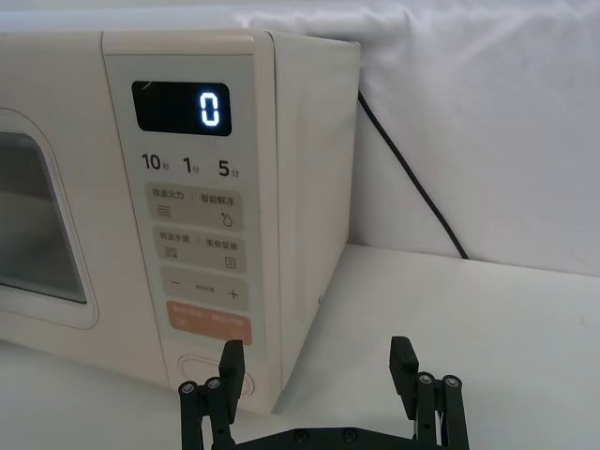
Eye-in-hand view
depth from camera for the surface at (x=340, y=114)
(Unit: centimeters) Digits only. 34.0
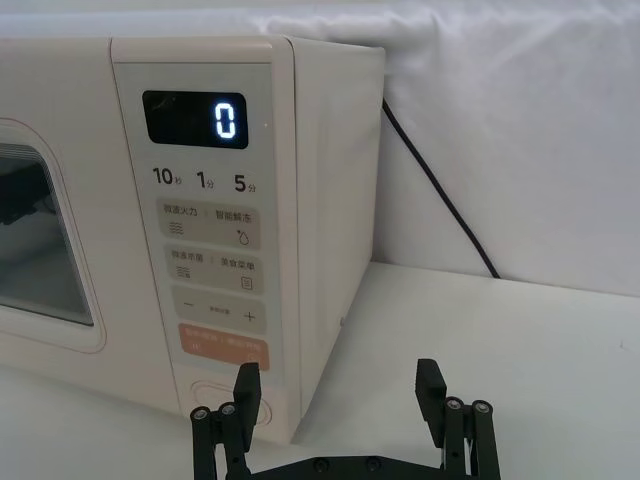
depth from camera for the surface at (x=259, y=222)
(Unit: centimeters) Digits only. 19.1
